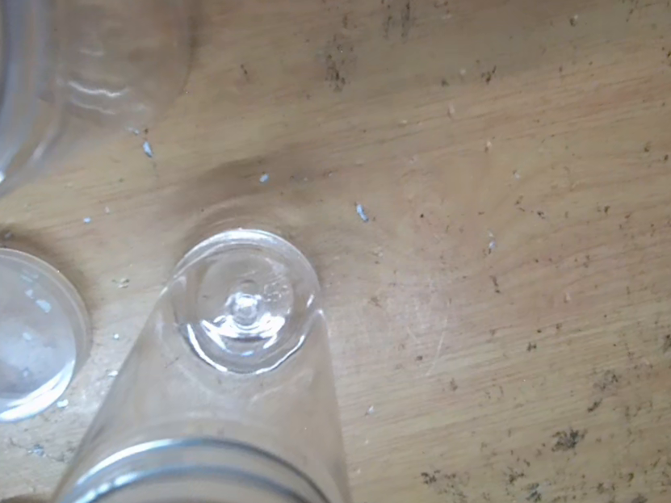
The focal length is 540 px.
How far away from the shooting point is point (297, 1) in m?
0.165

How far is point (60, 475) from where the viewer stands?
0.206m

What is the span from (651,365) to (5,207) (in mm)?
244

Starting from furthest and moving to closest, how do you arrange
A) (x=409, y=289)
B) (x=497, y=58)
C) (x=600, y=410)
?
1. (x=600, y=410)
2. (x=409, y=289)
3. (x=497, y=58)

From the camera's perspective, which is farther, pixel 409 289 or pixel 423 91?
pixel 409 289

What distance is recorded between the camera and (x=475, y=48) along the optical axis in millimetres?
175

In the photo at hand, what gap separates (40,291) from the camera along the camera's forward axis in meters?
0.182

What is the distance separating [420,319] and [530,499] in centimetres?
9.5

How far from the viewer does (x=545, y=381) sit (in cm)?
21.7

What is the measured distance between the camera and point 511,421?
0.221m

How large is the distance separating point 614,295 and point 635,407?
50 mm

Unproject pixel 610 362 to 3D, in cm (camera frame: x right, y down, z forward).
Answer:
(10.9, 4.1, 21.7)

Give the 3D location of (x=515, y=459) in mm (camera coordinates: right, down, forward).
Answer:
(74, 79, 226)

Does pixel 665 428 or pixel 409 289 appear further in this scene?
pixel 665 428

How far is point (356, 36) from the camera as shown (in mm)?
170

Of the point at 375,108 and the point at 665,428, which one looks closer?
the point at 375,108

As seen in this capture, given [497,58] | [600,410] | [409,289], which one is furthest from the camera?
[600,410]

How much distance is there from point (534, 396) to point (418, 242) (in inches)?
3.11

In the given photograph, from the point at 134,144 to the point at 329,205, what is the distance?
0.066m

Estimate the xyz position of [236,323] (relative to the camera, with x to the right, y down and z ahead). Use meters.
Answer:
(-0.034, 0.023, 0.188)

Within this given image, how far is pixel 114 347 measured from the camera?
0.192 metres

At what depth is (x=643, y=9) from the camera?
0.177 m

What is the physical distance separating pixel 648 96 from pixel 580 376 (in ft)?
0.332
